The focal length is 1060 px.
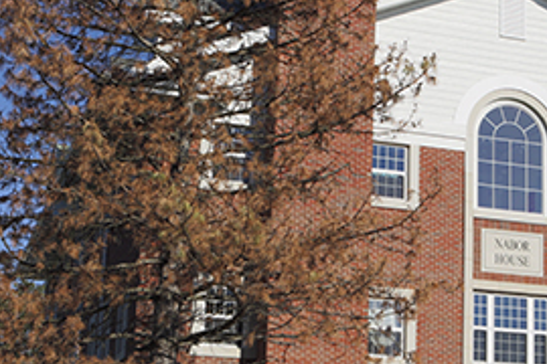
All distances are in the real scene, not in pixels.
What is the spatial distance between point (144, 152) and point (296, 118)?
8.28ft

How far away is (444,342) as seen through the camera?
2302 centimetres

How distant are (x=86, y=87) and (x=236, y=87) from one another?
7.80ft

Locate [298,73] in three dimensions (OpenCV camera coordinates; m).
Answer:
(0.42, -1.74, 17.33)

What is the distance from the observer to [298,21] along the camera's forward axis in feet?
61.3

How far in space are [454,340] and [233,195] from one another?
861cm

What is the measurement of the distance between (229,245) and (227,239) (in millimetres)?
89

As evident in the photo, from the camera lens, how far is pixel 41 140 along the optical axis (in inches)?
684

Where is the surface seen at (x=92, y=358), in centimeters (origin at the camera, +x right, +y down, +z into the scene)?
(-257, 253, 1537)

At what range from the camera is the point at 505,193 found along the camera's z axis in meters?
24.5

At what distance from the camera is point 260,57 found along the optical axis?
17.6 metres

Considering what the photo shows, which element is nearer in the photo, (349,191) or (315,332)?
(315,332)

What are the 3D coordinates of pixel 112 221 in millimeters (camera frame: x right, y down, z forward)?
(-2440, 618, 16634)

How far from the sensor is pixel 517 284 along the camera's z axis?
2375 centimetres

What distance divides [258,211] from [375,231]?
1840 mm

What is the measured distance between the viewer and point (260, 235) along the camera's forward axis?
14.9 meters

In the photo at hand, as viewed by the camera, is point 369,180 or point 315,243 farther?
point 369,180

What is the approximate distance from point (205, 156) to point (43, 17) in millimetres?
3446

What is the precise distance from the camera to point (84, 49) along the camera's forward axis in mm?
17348

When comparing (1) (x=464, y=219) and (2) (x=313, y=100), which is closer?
(2) (x=313, y=100)

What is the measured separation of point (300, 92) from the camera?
17336 millimetres
